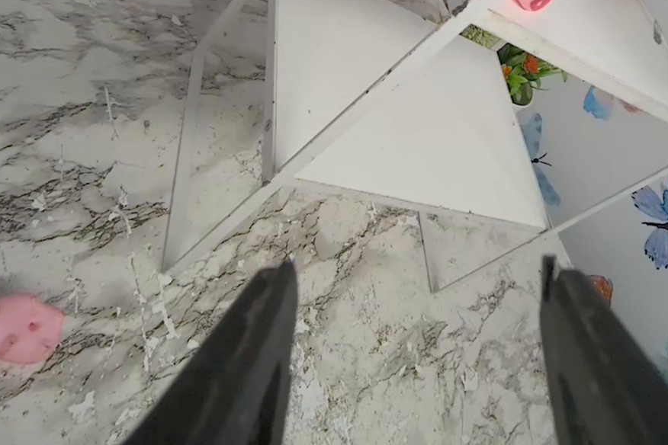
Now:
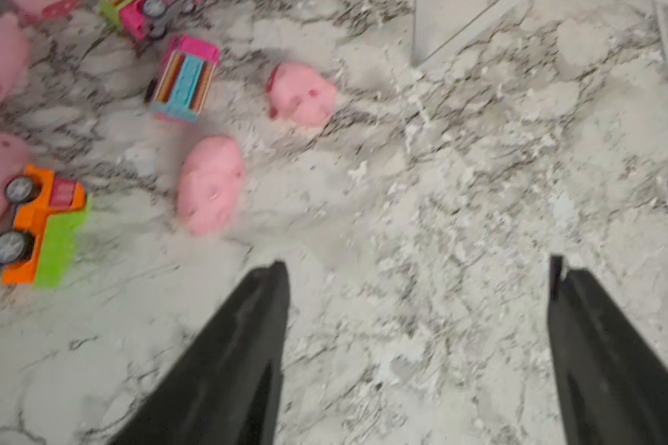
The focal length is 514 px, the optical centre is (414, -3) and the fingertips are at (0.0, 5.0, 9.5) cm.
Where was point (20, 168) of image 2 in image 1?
out of view
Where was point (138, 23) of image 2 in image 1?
out of view
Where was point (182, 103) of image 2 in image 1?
out of view
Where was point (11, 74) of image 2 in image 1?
out of view
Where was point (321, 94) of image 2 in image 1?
[43, 326]
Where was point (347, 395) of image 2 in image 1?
out of view
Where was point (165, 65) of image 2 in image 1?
out of view
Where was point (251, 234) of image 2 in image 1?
out of view
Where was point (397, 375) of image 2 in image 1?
out of view
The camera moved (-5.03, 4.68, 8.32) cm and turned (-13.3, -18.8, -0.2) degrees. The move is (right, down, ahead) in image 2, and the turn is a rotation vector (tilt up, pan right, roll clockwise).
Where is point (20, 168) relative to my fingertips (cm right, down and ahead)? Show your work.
Same point in image 1: out of view, so can't triangulate
Depth by eye ≈ 23.8 cm
Right of the camera ≈ -18.3 cm
Down from the camera ≈ 7.4 cm
From the fingertips = (right, down, depth) - fingertips = (-18.3, 7.4, 23.8) - (0.0, 5.0, 9.5) = (-18.3, 2.4, 14.3) cm
Is that point where the fingertips would close? no
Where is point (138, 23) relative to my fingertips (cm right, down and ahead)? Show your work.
Same point in image 1: out of view, so can't triangulate
Depth by eye ≈ 28.9 cm
Right of the camera = (x - centre x) · depth / focal length = (138 - 414) · 28.9 / 514 = -15.5 cm
Down from the camera = (y - centre y) · depth / focal length = (23 - (-3)) · 28.9 / 514 = 1.5 cm
From the fingertips = (right, down, depth) - fingertips = (-15.5, 1.5, 28.9) - (0.0, 5.0, 9.5) = (-15.5, -3.5, 19.4) cm
Is that point where the fingertips would close? no
